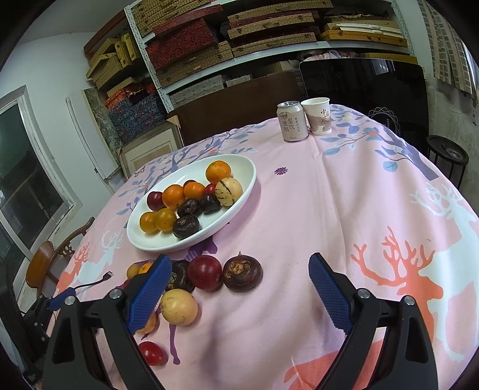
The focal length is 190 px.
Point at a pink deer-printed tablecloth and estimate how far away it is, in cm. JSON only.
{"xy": [344, 210], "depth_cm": 20.8}
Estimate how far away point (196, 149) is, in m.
0.585
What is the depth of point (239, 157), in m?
0.347
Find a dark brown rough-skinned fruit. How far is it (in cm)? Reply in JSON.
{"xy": [243, 273], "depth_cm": 17.5}
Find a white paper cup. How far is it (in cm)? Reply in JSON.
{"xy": [318, 116], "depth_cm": 36.3}
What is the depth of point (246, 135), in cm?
51.9
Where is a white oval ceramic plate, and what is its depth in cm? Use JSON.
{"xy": [239, 167], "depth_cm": 34.2}
